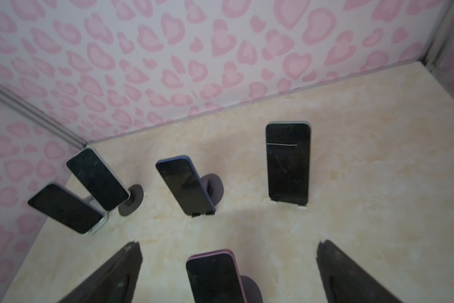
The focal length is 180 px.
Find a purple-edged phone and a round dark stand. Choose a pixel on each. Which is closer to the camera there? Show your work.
Purple-edged phone: at (214, 276), depth ≈ 24.8 cm
Round dark stand: at (130, 206), depth ≈ 50.2 cm
Compare the depths: 24.8 < 50.2
Closer to the camera: purple-edged phone
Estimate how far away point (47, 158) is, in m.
0.70
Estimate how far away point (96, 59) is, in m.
0.51
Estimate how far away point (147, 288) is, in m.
0.37
